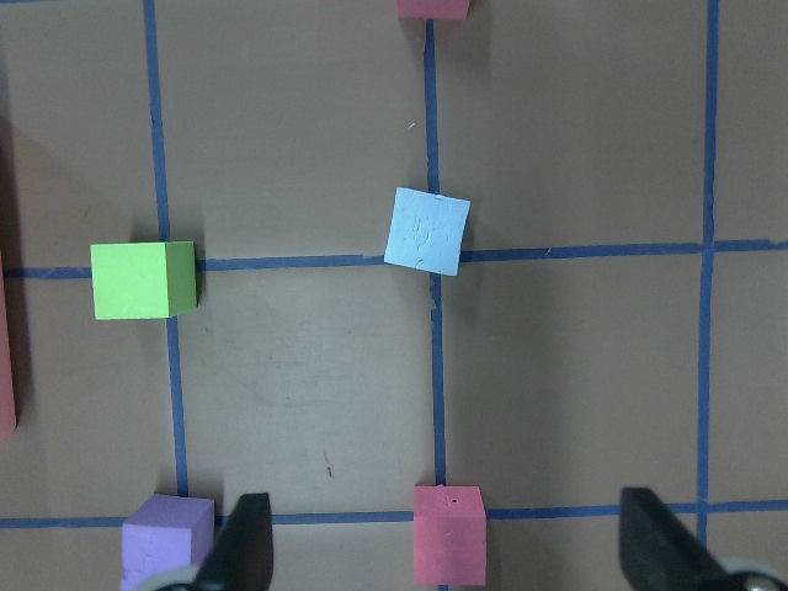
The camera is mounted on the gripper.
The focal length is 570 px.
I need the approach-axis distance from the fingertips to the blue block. around 12.1 in
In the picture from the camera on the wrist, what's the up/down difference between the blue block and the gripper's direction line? 3.4 in up
